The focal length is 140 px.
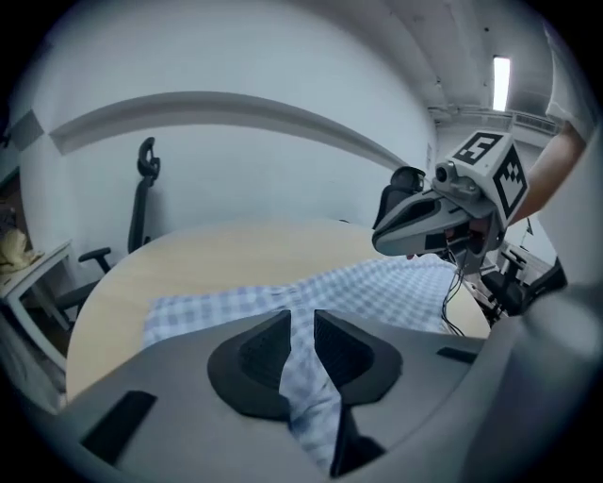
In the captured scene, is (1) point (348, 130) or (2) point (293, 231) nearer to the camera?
(2) point (293, 231)

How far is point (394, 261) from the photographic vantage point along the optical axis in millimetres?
346

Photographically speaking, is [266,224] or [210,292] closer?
[210,292]

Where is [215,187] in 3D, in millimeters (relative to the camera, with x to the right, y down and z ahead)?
(-590, -363, 845)

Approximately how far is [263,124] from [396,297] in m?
1.225

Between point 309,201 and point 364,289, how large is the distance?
1.106 m

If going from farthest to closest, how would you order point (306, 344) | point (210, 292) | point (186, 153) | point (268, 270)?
1. point (186, 153)
2. point (268, 270)
3. point (210, 292)
4. point (306, 344)

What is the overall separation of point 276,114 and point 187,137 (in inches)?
25.51

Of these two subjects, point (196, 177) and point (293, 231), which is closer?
point (293, 231)

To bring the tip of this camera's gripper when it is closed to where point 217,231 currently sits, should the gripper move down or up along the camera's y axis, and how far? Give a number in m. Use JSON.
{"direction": "up", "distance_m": 0.089}

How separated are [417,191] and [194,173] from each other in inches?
59.93

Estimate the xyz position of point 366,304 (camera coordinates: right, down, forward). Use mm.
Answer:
(104, 104, 211)

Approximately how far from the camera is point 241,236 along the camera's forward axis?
0.465 meters

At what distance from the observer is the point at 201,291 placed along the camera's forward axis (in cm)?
20.9

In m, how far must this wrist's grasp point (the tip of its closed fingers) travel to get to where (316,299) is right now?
0.116

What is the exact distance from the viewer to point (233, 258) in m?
0.327

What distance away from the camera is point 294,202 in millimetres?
1187

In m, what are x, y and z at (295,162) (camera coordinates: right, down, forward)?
(-0.059, -0.636, 1.074)

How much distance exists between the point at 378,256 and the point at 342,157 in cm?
127.8

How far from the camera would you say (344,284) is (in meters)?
0.255

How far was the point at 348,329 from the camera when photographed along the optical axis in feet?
0.242

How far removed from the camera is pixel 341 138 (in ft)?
3.957

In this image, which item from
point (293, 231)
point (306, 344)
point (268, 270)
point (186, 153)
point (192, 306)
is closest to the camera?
point (306, 344)

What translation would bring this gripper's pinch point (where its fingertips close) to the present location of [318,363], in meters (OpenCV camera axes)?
(0.010, 0.080, 0.016)

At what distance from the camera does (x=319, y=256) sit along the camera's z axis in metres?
0.368

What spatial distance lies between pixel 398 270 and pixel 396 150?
2049 mm

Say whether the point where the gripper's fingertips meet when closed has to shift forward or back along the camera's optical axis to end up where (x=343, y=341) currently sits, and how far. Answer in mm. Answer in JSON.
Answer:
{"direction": "back", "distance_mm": 38}
